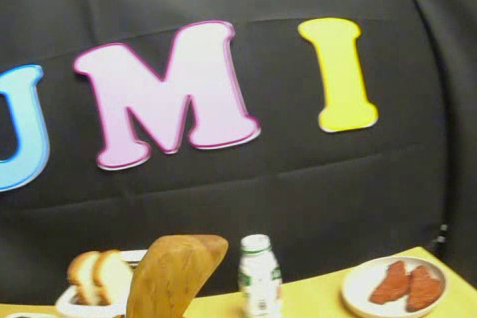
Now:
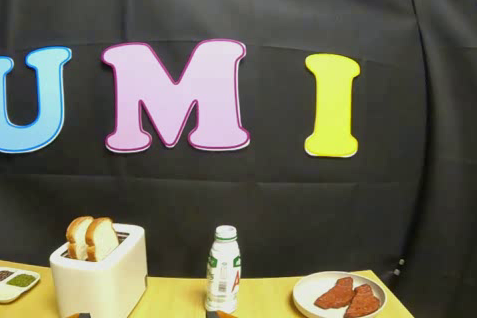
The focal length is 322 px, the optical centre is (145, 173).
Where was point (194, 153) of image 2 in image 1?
[200, 155]
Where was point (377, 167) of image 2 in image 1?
[399, 132]
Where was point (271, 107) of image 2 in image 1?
[274, 87]
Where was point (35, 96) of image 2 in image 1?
[12, 125]
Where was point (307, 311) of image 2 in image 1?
[363, 312]
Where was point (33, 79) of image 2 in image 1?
[6, 106]
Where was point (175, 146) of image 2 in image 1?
[177, 151]
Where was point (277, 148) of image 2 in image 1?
[290, 131]
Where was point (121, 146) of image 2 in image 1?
[116, 162]
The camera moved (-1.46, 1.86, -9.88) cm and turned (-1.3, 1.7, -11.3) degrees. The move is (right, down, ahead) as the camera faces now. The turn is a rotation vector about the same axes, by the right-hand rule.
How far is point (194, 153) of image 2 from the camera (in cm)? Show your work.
In image 1: (200, 155)
Lens distortion: small
With the camera's turn undone = (200, 155) rotated by (1.3, -1.7, 11.3) degrees = (193, 158)
Parallax in y = 158 - 153 = 5 px, too small to triangulate
Estimated depth ≈ 80.2 cm
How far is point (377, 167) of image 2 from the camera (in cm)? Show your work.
In image 1: (399, 132)
Lens distortion: too large to triangulate
Estimated depth ≈ 74.1 cm
